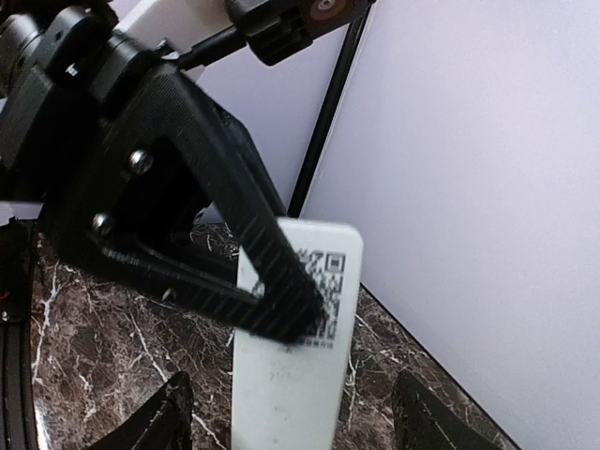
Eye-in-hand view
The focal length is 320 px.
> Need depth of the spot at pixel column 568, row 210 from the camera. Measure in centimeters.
I'd say 40.8 centimeters.
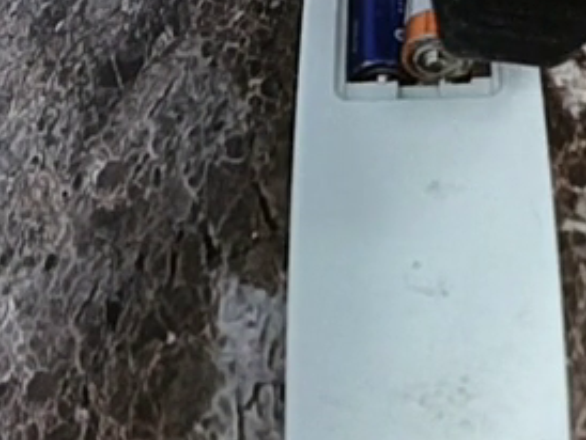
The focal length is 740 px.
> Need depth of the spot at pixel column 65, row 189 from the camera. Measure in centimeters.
I'd say 13.6 centimeters.
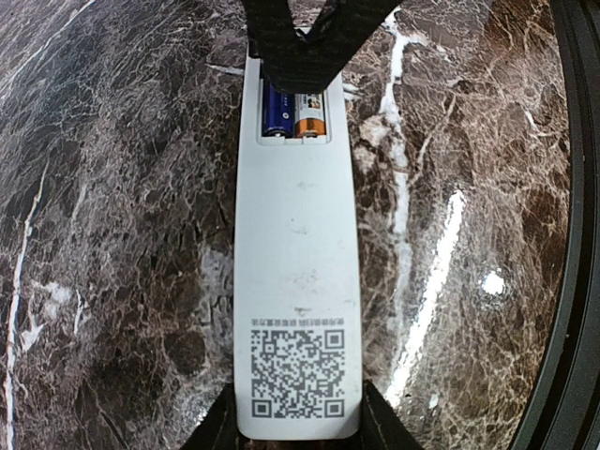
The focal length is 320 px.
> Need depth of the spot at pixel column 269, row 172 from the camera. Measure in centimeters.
I'd say 9.6 centimeters.
